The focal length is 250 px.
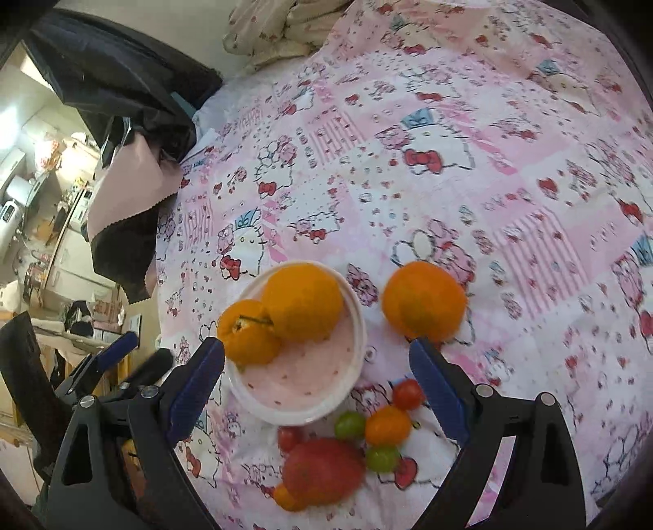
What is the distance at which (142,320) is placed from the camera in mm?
1484

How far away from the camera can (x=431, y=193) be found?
10.47 inches

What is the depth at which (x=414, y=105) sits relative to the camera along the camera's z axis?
1.041 feet

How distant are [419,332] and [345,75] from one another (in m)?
0.552

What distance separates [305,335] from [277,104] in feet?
1.983

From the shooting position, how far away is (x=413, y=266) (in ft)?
0.690

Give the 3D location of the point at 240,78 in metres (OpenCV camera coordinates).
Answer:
(-0.369, -0.942, 0.919)

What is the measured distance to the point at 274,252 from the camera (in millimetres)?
367

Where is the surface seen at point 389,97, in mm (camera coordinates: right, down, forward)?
(128, -300, 346)

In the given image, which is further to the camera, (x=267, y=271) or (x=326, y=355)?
(x=267, y=271)

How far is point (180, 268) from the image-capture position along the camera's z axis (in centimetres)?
47.0

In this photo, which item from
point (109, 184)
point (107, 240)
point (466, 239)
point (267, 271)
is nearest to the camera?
point (466, 239)

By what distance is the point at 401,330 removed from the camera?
213 mm

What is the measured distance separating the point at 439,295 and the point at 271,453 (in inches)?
10.74

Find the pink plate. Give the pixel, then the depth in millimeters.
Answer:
[359,322], 252 millimeters

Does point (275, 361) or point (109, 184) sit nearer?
point (275, 361)

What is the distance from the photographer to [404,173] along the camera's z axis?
29.3cm

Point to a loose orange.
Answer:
[425,302]

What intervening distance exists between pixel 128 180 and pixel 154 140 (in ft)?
0.559
